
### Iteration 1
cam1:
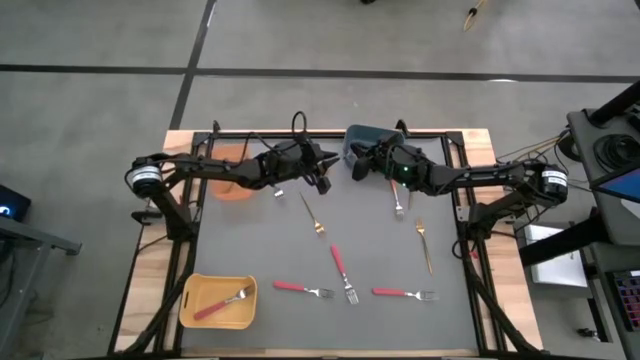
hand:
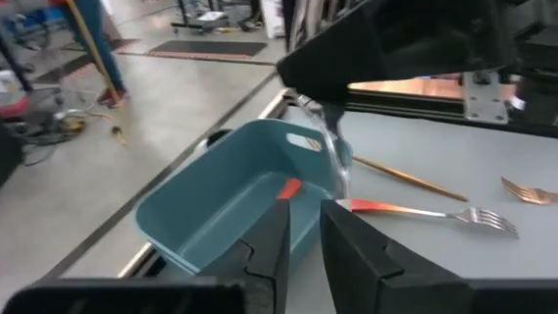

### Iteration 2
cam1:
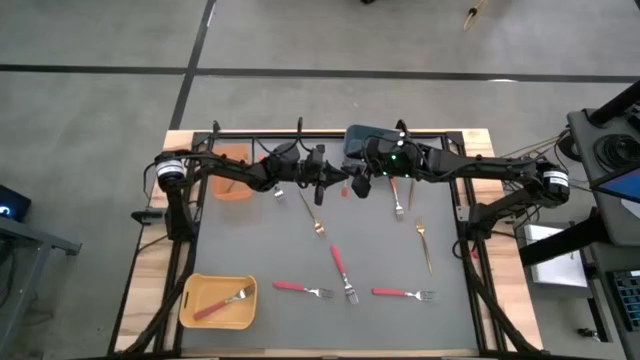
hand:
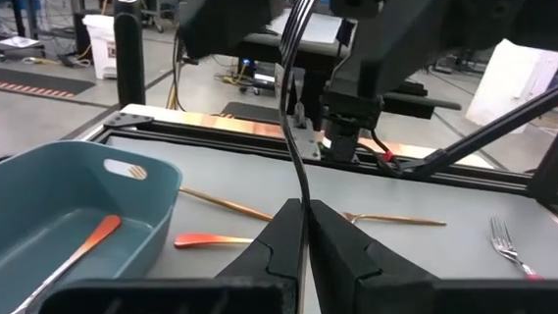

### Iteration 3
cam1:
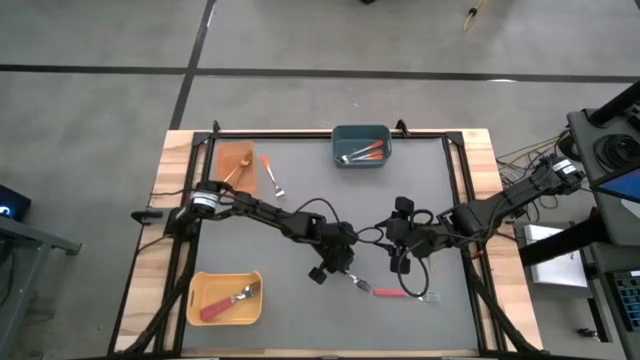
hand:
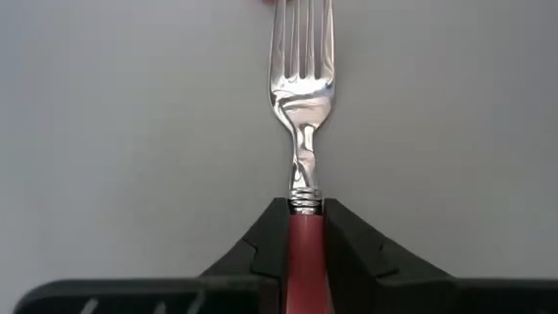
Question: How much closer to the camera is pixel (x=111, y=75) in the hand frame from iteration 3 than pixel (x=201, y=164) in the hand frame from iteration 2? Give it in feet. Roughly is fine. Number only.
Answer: 1

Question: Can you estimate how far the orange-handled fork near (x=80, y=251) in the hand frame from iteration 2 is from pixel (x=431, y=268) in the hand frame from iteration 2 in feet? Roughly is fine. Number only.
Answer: 1

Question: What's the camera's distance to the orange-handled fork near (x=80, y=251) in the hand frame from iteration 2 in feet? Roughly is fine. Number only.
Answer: 1

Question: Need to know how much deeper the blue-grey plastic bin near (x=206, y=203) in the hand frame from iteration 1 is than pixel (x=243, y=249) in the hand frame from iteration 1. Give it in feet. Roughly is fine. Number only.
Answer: 1

